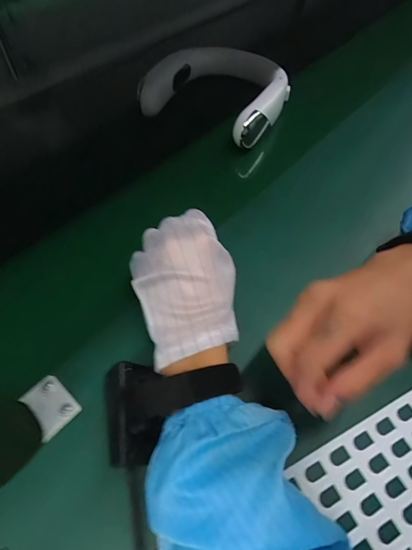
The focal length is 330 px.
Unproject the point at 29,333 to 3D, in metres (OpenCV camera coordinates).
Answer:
(-0.331, 0.109, 0.627)

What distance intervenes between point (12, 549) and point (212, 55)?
675 mm

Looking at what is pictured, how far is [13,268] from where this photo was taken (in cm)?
64.0

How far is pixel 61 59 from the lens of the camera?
3.491 ft

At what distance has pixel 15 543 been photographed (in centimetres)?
21.4

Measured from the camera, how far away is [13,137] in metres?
1.23

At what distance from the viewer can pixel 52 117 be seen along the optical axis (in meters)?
1.23

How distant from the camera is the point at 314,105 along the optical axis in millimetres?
1035

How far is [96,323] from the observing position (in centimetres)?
65.6

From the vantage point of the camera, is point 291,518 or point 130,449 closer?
point 291,518

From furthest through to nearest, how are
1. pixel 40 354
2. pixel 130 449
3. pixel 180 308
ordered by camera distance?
pixel 40 354 > pixel 180 308 > pixel 130 449

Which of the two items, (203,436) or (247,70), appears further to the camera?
(247,70)

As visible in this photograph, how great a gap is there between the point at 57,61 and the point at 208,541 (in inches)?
51.60

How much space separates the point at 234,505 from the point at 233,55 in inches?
24.76

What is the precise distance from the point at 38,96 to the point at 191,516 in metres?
1.37

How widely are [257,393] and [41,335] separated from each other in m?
0.49

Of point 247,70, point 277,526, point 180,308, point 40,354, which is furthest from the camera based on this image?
point 40,354

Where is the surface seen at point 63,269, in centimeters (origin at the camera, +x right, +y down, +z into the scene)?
(-27.4, -1.1, 64.1)

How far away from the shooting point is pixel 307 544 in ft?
0.56

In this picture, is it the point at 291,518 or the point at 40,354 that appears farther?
the point at 40,354

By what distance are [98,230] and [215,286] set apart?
1.396 feet

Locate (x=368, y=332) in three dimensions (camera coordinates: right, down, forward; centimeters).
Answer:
(10.2, 3.6, 20.9)

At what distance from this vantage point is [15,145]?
4.091 ft
